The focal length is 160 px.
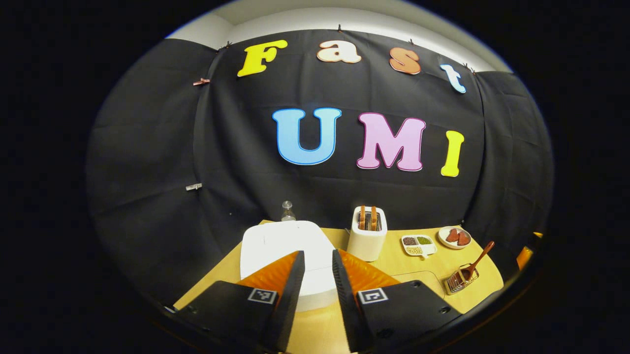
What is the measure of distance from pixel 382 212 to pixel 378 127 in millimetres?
423

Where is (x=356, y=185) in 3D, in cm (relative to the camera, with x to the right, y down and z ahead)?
(18.8, 2.5, 71.8)

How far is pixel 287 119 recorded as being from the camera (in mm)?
673

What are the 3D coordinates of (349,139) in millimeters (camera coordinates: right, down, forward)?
(150, -211, 670)

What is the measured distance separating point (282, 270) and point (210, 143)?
2.819 ft

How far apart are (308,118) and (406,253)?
0.79 metres

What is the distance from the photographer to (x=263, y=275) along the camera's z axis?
3.73 inches

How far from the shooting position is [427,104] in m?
0.56

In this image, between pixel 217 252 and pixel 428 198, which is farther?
pixel 217 252

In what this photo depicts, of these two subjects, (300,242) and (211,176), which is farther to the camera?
(211,176)

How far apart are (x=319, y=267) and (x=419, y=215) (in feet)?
2.23

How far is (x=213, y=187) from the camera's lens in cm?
74.5

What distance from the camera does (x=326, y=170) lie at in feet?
2.36

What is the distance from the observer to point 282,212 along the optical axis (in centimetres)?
77.3

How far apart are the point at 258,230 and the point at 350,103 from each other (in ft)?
2.25

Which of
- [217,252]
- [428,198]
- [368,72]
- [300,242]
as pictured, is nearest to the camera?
[300,242]

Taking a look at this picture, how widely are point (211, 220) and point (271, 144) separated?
0.62 m

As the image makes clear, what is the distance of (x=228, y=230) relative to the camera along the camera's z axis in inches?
31.19

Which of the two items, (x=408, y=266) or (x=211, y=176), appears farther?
(x=211, y=176)

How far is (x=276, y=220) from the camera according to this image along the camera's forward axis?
780 mm

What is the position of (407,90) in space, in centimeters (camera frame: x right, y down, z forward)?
(45.4, -51.1, 55.7)

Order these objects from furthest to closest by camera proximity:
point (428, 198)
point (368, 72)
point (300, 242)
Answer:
point (428, 198)
point (368, 72)
point (300, 242)

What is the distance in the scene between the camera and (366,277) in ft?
0.28
